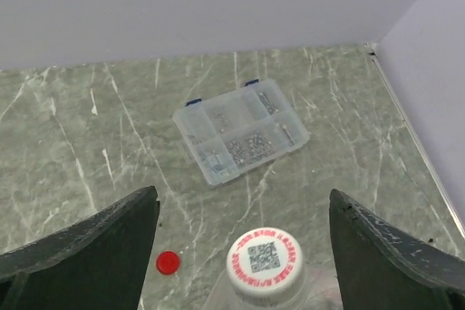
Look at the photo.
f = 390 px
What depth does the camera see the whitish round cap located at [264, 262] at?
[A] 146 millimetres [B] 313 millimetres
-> A
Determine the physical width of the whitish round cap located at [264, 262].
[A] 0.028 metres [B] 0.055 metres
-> A
